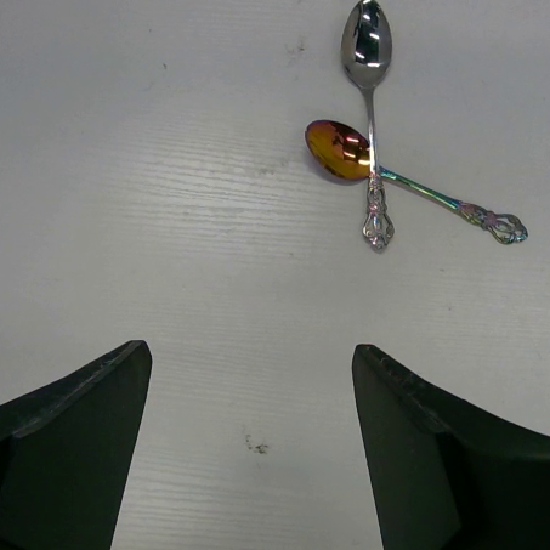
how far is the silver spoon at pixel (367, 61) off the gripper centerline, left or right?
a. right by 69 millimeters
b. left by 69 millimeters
a
